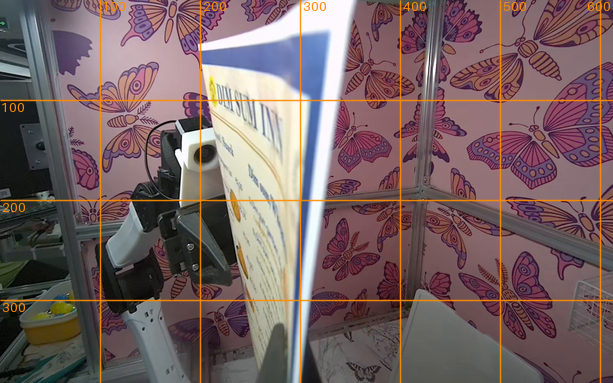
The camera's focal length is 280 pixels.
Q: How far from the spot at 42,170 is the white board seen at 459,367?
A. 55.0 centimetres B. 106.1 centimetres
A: B
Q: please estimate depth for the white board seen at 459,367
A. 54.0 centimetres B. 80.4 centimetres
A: A
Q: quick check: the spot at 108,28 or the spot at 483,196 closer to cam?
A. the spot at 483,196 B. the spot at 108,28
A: B
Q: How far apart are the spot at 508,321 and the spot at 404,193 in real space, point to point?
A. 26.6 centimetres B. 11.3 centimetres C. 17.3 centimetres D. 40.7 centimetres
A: D
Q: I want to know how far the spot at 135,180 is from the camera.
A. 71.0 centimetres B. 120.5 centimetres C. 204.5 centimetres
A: A
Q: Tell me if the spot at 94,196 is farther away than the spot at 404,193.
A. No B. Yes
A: A
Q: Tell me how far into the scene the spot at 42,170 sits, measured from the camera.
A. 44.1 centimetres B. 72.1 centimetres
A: B
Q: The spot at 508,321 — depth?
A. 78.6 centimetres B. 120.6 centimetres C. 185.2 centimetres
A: A
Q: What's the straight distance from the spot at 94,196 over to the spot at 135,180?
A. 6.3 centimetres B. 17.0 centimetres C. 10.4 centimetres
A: C
